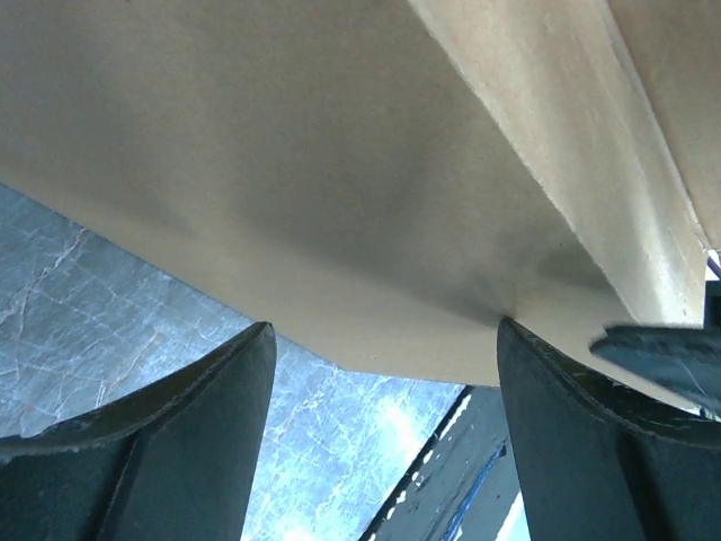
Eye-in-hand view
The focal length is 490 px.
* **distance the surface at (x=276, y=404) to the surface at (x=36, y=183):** 14.7 cm
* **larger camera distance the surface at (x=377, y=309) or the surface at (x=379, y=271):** the surface at (x=377, y=309)
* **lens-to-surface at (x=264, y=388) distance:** 13.6 cm
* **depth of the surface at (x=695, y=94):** 13.5 cm
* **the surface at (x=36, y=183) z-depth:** 17.0 cm
